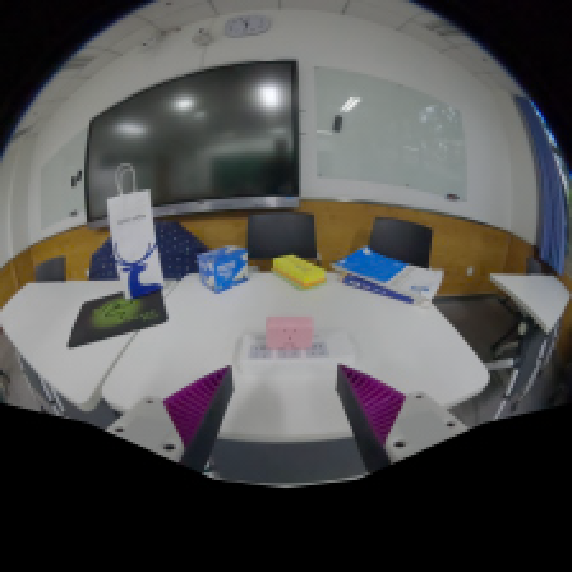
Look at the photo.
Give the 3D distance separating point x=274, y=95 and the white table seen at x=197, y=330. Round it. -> 150 centimetres
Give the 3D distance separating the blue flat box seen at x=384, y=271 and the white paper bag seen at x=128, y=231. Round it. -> 73 centimetres
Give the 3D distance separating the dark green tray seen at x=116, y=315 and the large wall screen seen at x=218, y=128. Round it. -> 134 centimetres
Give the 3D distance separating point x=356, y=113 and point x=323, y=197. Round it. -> 75 centimetres
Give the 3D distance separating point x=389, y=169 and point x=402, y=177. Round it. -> 13 centimetres
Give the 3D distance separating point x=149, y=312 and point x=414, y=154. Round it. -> 199 centimetres
